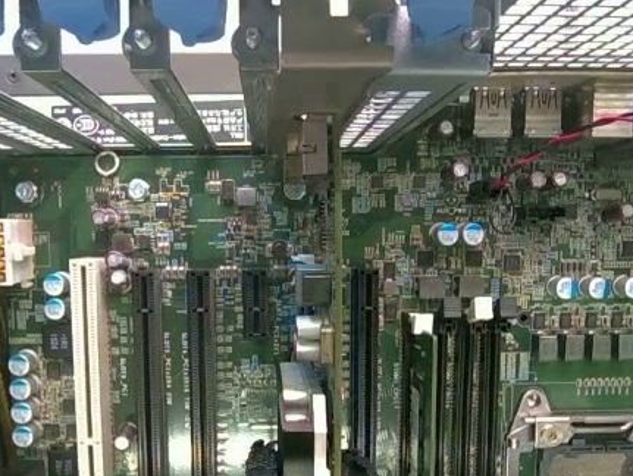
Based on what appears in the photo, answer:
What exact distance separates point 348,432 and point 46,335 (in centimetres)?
12.1

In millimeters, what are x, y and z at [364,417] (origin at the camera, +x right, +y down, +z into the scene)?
(19, 69, 219)

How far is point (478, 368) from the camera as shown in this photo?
22.3 cm

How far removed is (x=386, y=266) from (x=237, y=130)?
0.08 meters

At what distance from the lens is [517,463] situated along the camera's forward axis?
0.23 m

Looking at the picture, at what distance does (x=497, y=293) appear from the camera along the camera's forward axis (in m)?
0.23

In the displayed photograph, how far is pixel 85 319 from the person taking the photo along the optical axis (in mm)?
203

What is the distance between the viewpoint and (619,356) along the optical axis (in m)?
0.23

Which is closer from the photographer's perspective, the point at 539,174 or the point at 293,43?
the point at 293,43

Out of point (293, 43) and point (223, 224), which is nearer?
point (293, 43)

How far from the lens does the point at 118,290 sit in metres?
0.21

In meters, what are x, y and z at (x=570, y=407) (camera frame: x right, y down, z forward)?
(0.100, 0.067, 0.228)

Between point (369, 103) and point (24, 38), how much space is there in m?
0.07

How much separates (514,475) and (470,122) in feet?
0.45

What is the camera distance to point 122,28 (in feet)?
0.35

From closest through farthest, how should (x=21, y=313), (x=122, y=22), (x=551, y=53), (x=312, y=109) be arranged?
(x=122, y=22), (x=312, y=109), (x=551, y=53), (x=21, y=313)

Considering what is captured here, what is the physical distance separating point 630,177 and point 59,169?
216 mm

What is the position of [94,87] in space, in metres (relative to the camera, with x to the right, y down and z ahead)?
(-0.048, -0.033, 0.125)

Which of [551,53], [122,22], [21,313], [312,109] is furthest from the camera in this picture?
[21,313]

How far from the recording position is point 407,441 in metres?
0.22

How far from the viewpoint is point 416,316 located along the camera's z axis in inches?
8.07

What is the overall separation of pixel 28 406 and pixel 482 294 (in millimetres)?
176

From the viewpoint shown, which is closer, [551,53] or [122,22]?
[122,22]
